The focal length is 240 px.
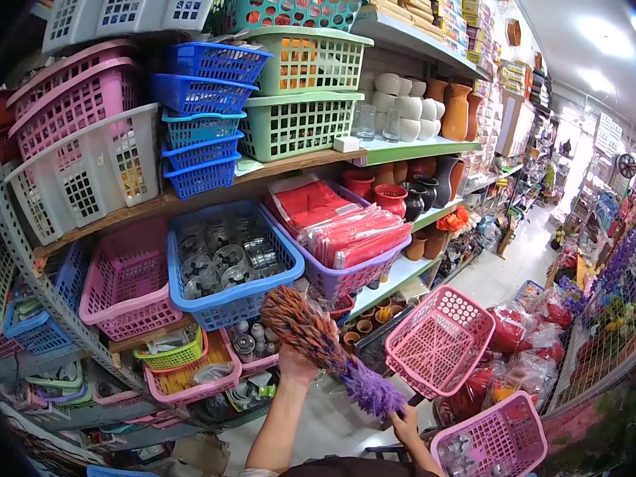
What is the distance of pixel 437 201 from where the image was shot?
1038 millimetres

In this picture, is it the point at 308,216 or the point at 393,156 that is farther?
the point at 393,156

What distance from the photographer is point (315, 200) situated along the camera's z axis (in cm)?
71.5

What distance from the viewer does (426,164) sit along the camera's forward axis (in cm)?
105.0

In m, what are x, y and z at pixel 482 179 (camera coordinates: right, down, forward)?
(1.068, -0.384, 1.292)

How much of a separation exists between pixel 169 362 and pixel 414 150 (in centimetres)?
110.1

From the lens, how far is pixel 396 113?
0.695 metres

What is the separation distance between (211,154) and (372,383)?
0.478 metres

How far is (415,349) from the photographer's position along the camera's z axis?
2.741 feet

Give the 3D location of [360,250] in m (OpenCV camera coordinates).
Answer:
(0.094, 0.028, 0.534)

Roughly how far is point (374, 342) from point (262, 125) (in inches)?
46.46

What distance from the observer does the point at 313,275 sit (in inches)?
24.46

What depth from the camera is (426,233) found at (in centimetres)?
129.0

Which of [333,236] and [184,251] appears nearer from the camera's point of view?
[333,236]

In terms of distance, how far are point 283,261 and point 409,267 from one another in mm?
978

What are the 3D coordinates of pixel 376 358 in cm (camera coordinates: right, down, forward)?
(33.5, 69.3, 125.8)

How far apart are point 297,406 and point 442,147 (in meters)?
1.029

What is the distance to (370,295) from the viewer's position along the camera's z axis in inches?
45.66

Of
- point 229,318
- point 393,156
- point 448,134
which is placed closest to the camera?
point 229,318

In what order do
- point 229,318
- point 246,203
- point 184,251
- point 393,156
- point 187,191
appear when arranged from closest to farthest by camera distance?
point 187,191
point 229,318
point 184,251
point 246,203
point 393,156

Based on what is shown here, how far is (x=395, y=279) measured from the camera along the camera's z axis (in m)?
1.271

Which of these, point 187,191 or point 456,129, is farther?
point 456,129

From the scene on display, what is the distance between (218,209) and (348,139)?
0.433 meters
